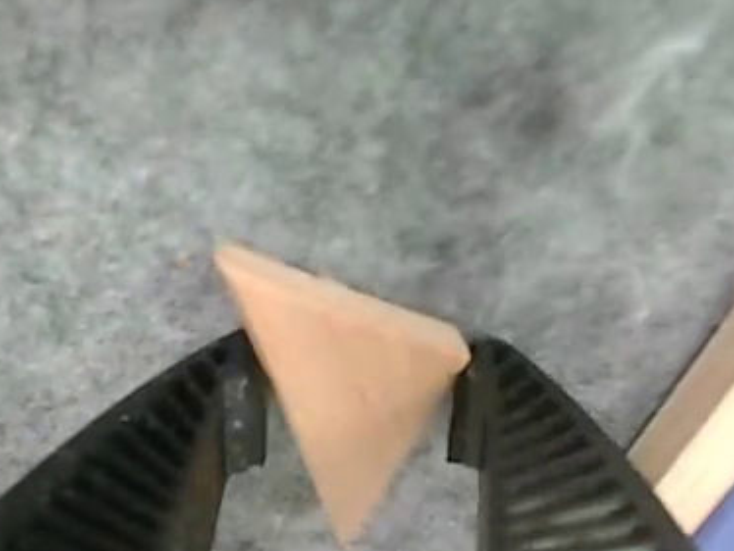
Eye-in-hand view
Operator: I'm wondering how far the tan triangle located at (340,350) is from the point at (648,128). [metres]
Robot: I get 0.049 m.
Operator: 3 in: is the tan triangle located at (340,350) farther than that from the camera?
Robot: Yes.
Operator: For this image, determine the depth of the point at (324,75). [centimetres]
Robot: I'd estimate 10.7 cm.
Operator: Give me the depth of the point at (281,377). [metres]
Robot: The depth is 0.119 m.
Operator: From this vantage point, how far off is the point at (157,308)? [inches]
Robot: Roughly 4.7 in.
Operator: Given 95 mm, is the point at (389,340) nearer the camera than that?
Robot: No.
